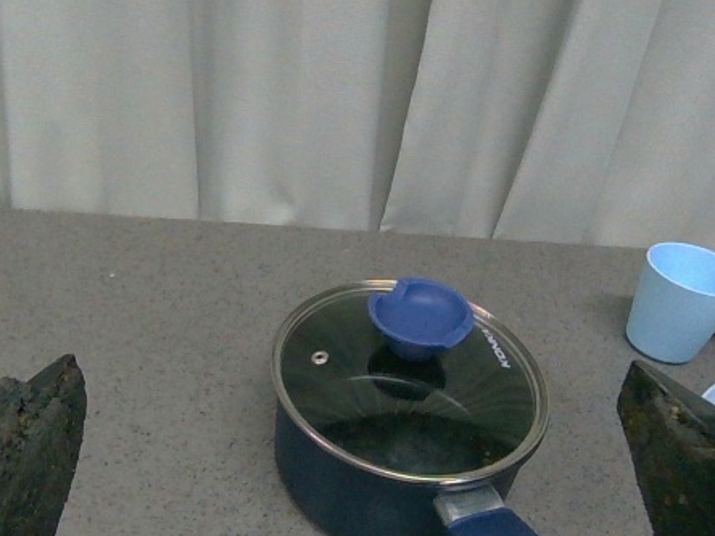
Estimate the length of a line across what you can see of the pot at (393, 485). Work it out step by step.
Physical size ≈ 14.5 cm
Edge pixels: (300, 509), (537, 445)
Size in the image = √((537 - 300)² + (509 - 445)²) = 245 px
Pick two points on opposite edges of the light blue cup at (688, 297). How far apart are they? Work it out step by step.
Physical size ≈ 10.4 cm
Edge pixels: (669, 362), (703, 248)
Size in the image = √((703 - 669)² + (362 - 248)²) = 119 px
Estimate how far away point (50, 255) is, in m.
0.641
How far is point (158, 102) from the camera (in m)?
0.630
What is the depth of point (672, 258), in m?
0.563
